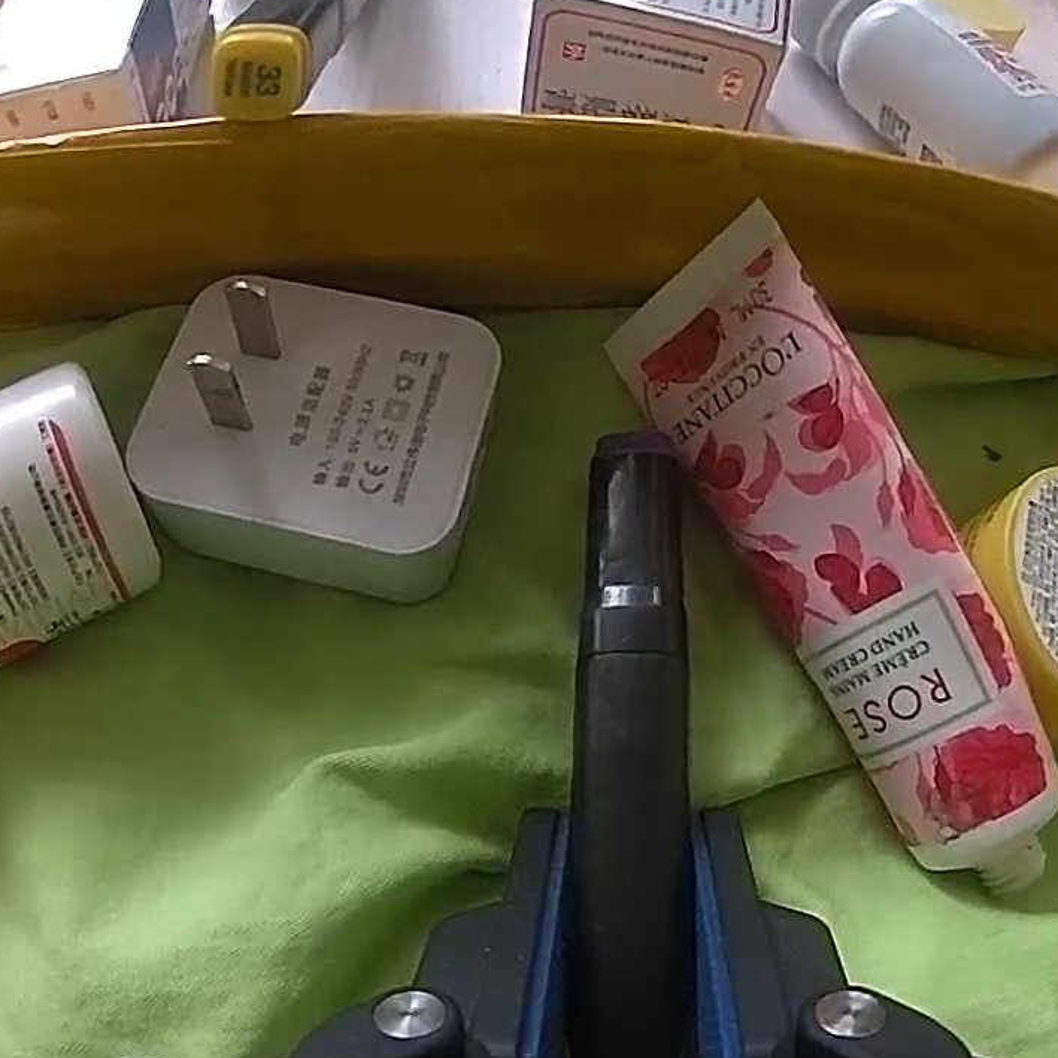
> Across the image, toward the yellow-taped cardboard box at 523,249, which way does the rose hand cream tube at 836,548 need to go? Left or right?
left
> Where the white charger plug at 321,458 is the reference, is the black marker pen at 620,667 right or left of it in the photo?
right
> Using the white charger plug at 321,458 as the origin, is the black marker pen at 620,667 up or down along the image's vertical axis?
down
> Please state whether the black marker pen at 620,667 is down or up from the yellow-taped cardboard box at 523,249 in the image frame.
down
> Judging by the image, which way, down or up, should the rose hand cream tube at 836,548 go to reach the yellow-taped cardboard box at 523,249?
up
